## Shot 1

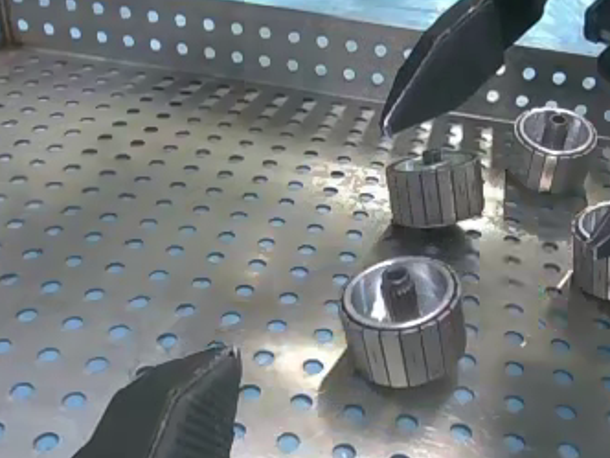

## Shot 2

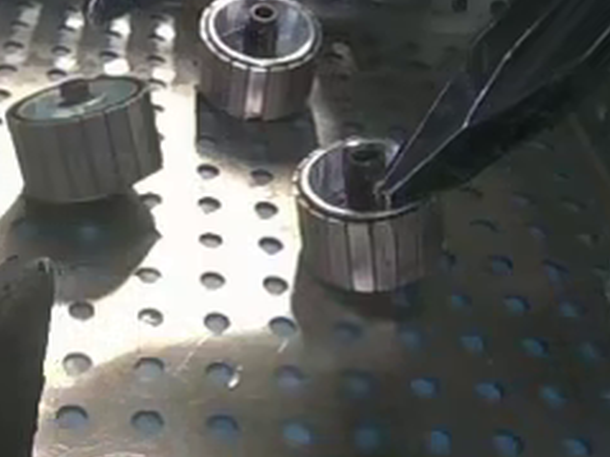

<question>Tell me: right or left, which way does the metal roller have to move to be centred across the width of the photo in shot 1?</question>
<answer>left</answer>
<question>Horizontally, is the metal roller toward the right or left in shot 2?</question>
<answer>left</answer>
